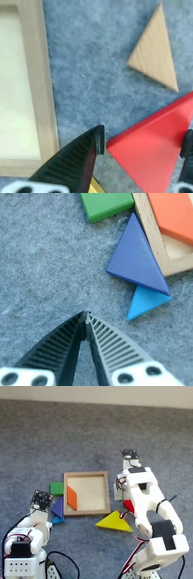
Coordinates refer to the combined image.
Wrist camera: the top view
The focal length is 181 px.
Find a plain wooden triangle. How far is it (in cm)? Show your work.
Position in the image: (155, 52)
Edges: (130, 53), (169, 46)
Apparent span = √((169 − 130)² + (53 − 46)²) = 40 px
Real span ≈ 2.1 cm
Depth = focal length × real span / apparent span = 181 × 2.1 / 40 = 9.5 cm
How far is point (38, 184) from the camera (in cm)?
7.3
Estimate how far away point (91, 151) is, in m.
0.099
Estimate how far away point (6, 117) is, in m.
0.124
